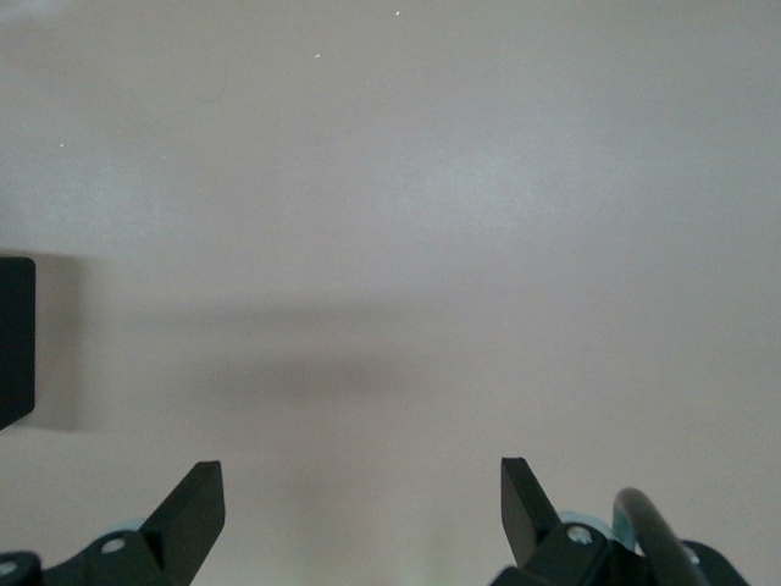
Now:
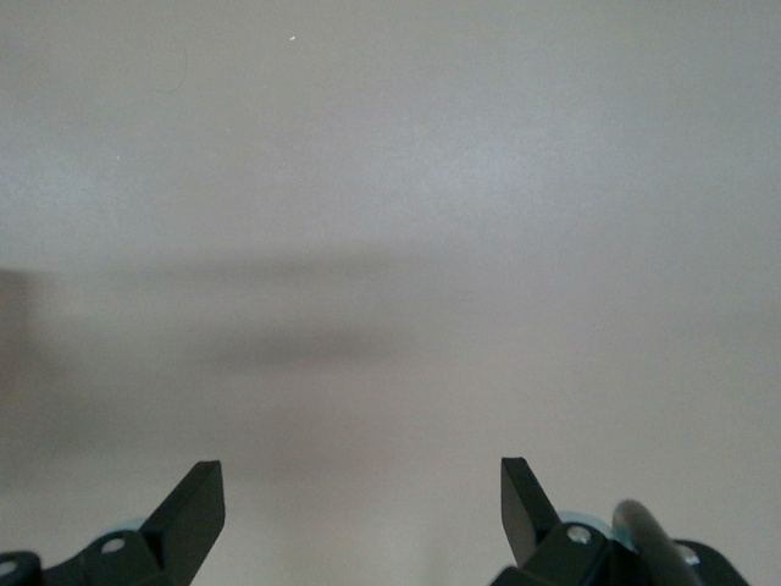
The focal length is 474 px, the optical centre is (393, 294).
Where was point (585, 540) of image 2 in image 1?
on the gripper
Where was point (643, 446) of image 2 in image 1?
[633, 430]
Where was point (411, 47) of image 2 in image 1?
[423, 68]
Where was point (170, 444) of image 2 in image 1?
[195, 422]
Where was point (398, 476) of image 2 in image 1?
[405, 456]
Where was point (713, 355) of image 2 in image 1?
[695, 345]
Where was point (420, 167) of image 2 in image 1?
[429, 172]
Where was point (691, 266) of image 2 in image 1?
[672, 263]
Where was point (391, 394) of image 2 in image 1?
[399, 377]
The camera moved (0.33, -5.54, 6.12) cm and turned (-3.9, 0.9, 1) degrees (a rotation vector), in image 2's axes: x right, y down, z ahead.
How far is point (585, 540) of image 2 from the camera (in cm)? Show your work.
Same point in image 1: it moves with the camera, so can't triangulate
Estimated depth ≈ 10.1 cm
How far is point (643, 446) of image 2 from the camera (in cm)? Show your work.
Same point in image 1: (633, 430)
Lens distortion: small
Corrected for the turn = (633, 430) rotated by (3.9, -0.9, -1) degrees = (622, 391)
Parallax in y = 391 − 446 = -55 px
Pixels from centre = 391 − 294 = 97 px
Depth = (focal length × move down − pixels from centre × move ahead) / parallax = (474 × (-5.54) − 97 × 6.12) / (-55) = (-2625.96 − 593.64) / (-55) = -3219.6 / (-55) = 58.5 cm
